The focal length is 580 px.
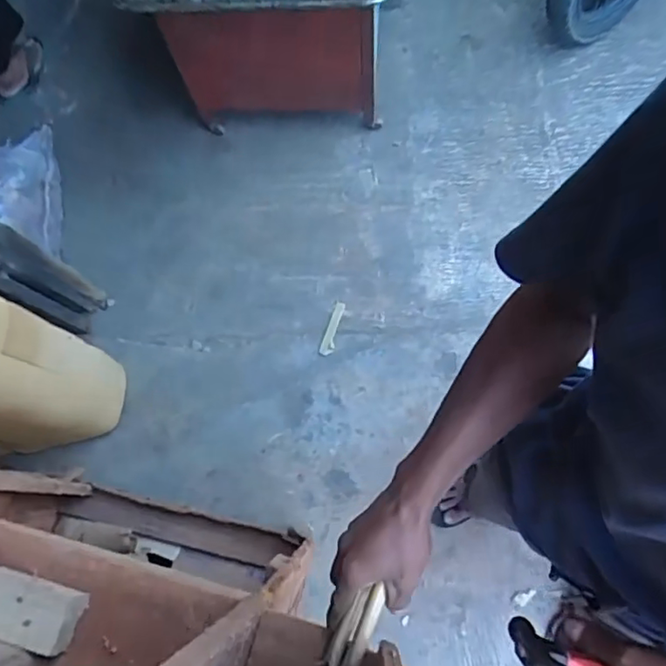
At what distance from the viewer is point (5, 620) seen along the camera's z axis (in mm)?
572

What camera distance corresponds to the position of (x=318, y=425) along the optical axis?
1.447 meters

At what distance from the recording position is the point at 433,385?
4.717 feet

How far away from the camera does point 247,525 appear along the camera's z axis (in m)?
1.358

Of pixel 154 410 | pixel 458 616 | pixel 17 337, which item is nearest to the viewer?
pixel 17 337

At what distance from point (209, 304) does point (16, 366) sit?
0.565 metres

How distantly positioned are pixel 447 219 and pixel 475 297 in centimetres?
23.4

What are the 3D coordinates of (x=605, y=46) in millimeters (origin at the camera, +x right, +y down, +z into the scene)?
(801, -842, 1715)

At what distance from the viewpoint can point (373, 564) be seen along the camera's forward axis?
52.8 cm

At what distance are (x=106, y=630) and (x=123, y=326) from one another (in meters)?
1.043

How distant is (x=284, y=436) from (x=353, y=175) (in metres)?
0.738

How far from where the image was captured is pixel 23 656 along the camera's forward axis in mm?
550

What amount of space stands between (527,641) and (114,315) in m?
1.331

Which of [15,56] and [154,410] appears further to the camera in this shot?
[15,56]

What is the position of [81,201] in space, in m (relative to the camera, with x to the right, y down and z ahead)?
(-0.710, -0.372, 1.647)

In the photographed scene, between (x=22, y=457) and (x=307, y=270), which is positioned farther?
(x=307, y=270)

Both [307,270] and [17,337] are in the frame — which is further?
[307,270]

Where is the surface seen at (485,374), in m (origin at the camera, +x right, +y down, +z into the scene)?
(0.128, 0.034, 0.490)

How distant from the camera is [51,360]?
1161 mm

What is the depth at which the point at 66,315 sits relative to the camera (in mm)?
1388

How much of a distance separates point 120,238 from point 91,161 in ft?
0.878

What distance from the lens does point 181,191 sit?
1648 millimetres

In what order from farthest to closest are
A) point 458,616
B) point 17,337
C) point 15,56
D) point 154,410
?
point 15,56 → point 154,410 → point 458,616 → point 17,337
